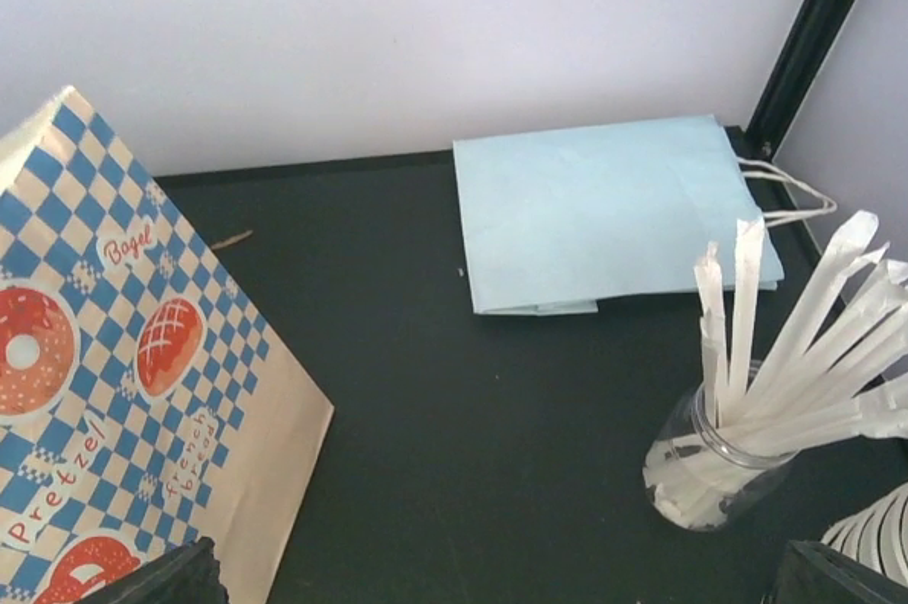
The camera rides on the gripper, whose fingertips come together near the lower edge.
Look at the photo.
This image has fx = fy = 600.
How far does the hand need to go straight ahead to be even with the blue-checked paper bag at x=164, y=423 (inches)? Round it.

The blue-checked paper bag at x=164, y=423: 7 inches.

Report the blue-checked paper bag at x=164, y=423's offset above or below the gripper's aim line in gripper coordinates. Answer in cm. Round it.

It's 8 centimetres down.

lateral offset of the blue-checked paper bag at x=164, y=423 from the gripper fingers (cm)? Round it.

Looks like 16 centimetres left.

